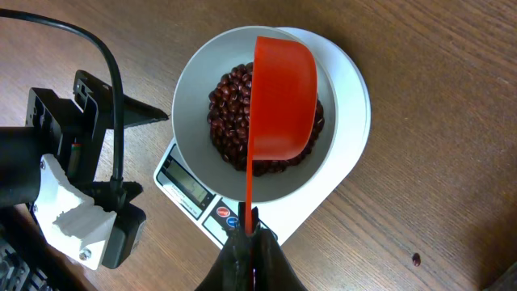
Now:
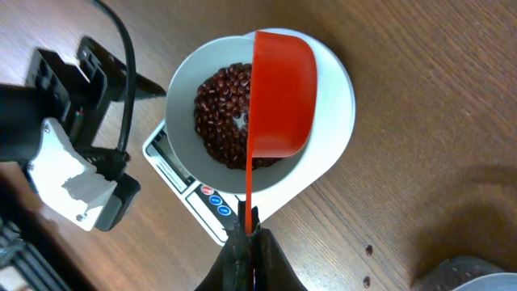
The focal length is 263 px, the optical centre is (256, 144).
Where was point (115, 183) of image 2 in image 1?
[114, 213]
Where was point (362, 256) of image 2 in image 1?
[409, 267]
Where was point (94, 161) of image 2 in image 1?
[93, 193]
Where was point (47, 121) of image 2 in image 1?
[43, 158]
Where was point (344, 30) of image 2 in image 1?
[343, 18]
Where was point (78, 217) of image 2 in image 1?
[82, 256]
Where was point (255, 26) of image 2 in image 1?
hidden
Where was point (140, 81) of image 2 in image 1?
[136, 105]
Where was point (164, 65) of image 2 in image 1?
[164, 89]
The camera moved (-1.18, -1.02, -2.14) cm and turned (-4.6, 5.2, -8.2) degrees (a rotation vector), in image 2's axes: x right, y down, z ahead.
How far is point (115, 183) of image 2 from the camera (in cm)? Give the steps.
Match in image 1: (114, 213)
Lens distortion: small
Corrected for the turn = (114, 213) rotated by (4.6, -5.2, 8.2) degrees = (77, 171)
Shift in x = 77 - 115 = -38 px
Pixels from centre = 77 - 256 = -179 px
Depth = (focal length * move right - pixels from centre * move ahead) / shift = (263 * (-1.18) - (-179) * (-2.14)) / (-38) = (-310.34 - 383.06) / (-38) = -693.4 / (-38) = 18.2 cm
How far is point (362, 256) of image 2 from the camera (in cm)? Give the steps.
Match in image 1: (409, 267)
Lens distortion: small
Corrected for the turn = (409, 267) rotated by (4.6, -5.2, 8.2) degrees = (358, 255)
Shift in x = 358 - 362 = -4 px, too small to triangulate
Depth ~ 27.4 cm
